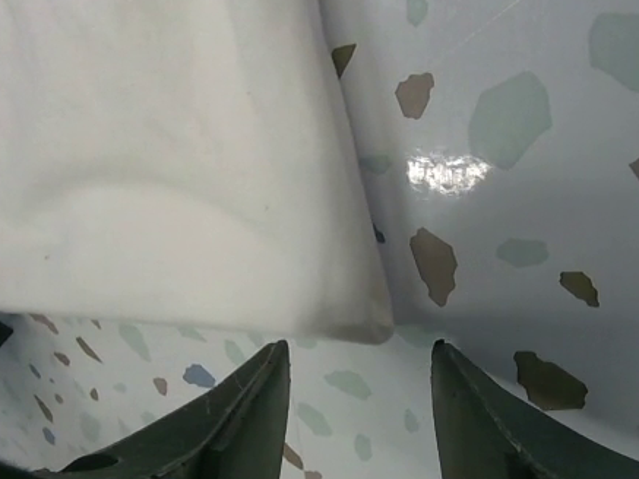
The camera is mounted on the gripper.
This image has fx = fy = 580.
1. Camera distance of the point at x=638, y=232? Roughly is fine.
11 centimetres
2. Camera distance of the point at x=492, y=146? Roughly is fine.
12 centimetres
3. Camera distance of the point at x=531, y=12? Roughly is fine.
11 centimetres
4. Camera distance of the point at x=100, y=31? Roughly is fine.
17 centimetres
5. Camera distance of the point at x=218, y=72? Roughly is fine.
15 centimetres
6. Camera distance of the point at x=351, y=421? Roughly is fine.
18 centimetres
